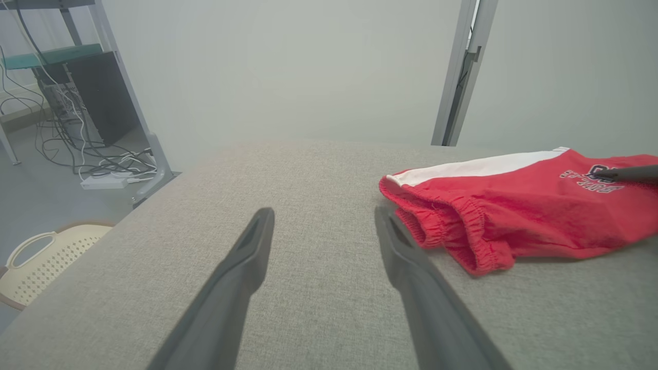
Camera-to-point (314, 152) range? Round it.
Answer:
42 centimetres.
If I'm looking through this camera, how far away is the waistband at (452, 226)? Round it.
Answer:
20 centimetres.
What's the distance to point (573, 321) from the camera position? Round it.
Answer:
17 centimetres.
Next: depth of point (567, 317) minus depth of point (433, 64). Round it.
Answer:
-42 centimetres.
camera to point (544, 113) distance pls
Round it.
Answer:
60 centimetres.
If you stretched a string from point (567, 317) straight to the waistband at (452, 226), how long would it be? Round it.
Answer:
10 centimetres.
